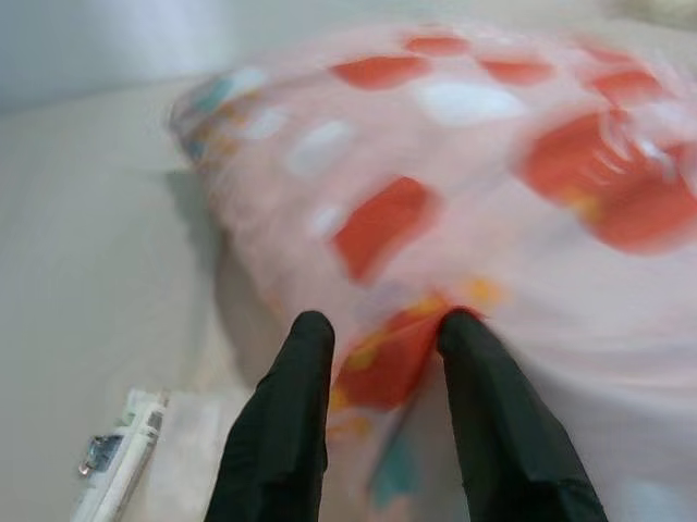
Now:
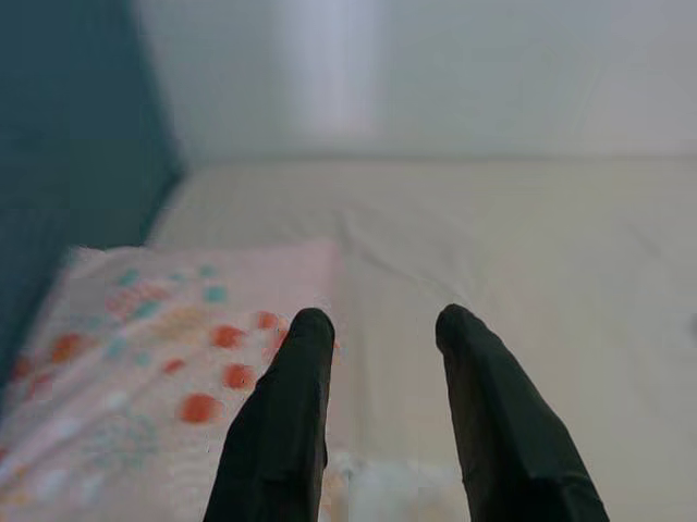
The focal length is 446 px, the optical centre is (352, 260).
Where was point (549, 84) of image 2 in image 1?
out of view
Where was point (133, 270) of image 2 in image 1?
out of view
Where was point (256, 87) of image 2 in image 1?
out of view
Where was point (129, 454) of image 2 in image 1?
out of view
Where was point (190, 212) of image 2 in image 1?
out of view
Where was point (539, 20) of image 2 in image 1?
out of view
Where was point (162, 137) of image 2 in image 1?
out of view
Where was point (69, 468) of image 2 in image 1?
out of view
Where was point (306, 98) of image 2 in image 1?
out of view
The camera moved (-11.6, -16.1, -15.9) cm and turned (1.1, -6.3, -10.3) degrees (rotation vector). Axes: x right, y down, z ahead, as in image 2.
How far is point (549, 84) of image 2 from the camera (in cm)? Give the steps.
In image 1: out of view, so can't triangulate
Depth by eye ~ 92.3 cm
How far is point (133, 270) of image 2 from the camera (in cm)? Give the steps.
In image 1: out of view, so can't triangulate
Depth by eye ~ 50.9 cm
